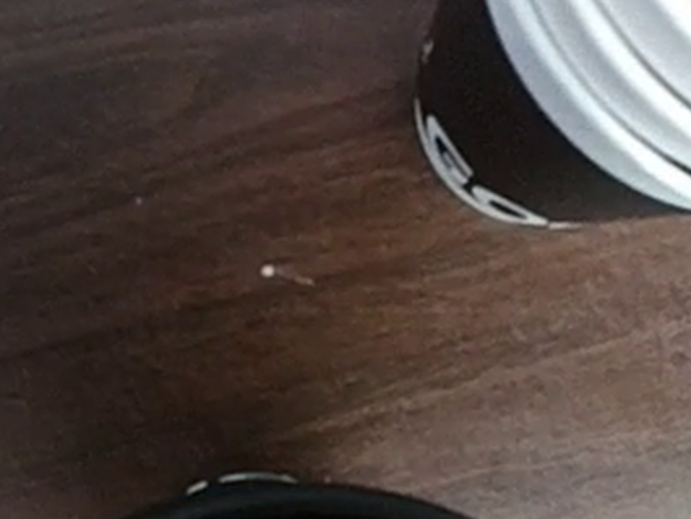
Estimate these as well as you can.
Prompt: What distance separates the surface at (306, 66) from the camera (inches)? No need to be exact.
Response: 9 inches

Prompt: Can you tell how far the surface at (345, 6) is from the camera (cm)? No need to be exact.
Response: 23 centimeters

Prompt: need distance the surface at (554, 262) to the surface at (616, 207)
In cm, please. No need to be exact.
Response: 7 centimeters

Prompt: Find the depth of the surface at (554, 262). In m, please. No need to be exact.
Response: 0.23 meters

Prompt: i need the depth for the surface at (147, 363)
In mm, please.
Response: 216 millimeters

